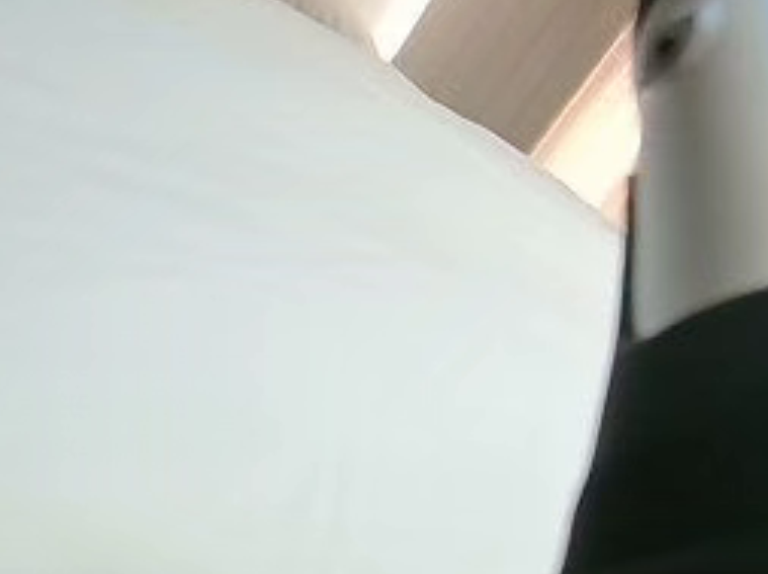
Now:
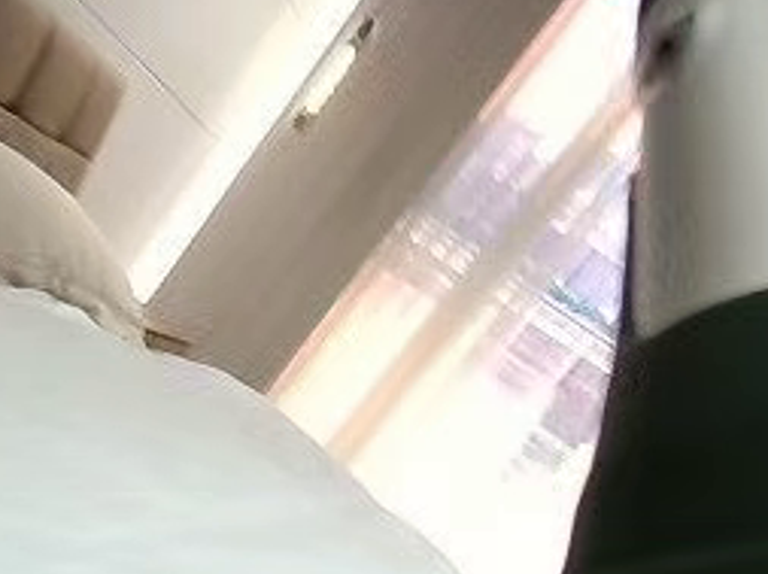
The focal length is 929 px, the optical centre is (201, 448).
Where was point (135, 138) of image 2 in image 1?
out of view
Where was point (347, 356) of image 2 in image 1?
[592, 139]
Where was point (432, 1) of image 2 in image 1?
out of view
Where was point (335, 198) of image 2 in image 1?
out of view
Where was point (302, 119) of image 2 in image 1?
out of view
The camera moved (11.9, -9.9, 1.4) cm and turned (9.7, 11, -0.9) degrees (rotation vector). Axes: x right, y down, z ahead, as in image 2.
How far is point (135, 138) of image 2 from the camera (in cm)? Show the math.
In image 1: out of view, so can't triangulate
Depth: about 236.2 cm
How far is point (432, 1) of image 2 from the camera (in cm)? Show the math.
In image 1: out of view, so can't triangulate
Depth: about 262.0 cm
